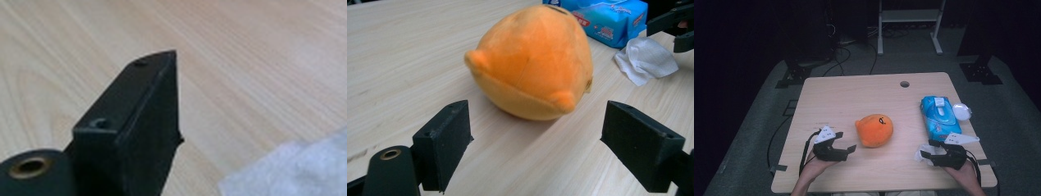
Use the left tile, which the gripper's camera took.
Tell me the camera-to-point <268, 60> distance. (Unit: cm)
19.4
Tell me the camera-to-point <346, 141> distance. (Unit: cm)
13.7
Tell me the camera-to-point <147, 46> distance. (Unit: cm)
22.3
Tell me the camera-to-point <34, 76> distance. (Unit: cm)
23.5
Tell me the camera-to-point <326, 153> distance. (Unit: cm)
14.1
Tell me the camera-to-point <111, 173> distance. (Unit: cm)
7.2
